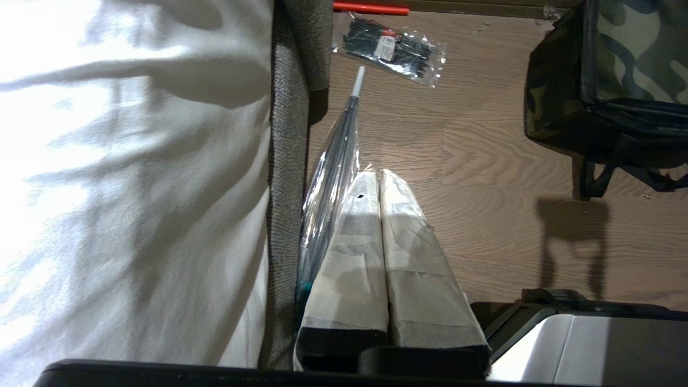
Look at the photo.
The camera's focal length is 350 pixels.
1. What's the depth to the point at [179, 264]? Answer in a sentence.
The distance between the lens and the point at [179, 264] is 7.3 in.
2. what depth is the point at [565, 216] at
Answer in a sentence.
In camera coordinates, the point at [565, 216] has a depth of 26.0 in.
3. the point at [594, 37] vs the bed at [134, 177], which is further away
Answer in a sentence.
Between the bed at [134, 177] and the point at [594, 37], the one that lies farther from the camera is the point at [594, 37].
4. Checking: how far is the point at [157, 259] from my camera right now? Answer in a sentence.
The estimated depth of the point at [157, 259] from the camera is 6.5 in.
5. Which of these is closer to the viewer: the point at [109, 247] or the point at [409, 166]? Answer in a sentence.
When the point at [109, 247] and the point at [409, 166] are compared by distance to the camera, the closer is the point at [109, 247].
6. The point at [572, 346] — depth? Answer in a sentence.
In camera coordinates, the point at [572, 346] has a depth of 15.8 in.
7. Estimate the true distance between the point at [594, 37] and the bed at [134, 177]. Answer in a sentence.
Going straight from the point at [594, 37] to the bed at [134, 177] covers 25.2 in.
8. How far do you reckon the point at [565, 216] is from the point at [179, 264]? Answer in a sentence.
The Euclidean distance from the point at [565, 216] to the point at [179, 264] measures 27.5 in.
